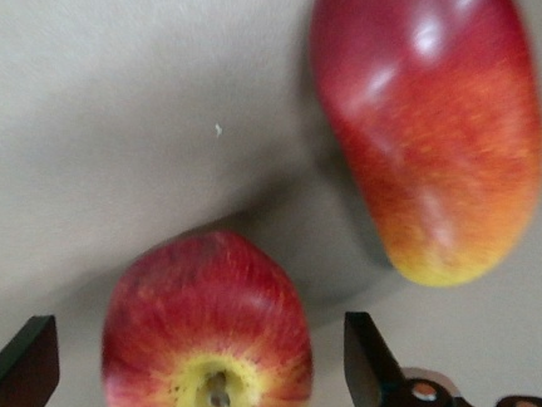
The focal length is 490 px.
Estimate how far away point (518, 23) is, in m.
0.130
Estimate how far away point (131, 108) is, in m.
0.176
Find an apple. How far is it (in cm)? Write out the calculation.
Position in the image: (207, 352)
Edges: (103, 334), (308, 334)
Apparent span = 308 - 103 = 205 px
True span: about 6.3 cm
Depth = focal length * true span / apparent span = 490 * 6.3 / 205 = 15.1 cm
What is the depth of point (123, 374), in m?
0.141
